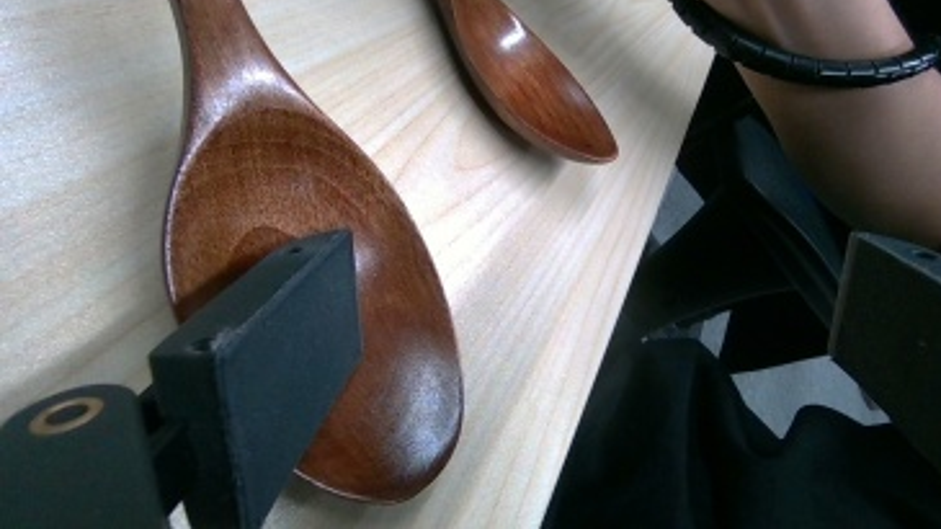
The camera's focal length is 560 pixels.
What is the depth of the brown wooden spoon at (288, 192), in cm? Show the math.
Actual size ≈ 3.4 cm
Edge pixels: (168, 276), (356, 145)
Size in pixels = √((356 - 168)² + (276 - 145)²) = 229 px
Depth = focal length × actual size / size in pixels = 560 × 3.4 / 229 = 8.3 cm
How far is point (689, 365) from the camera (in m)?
0.289
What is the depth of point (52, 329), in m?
0.074
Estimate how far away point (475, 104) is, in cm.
16.1
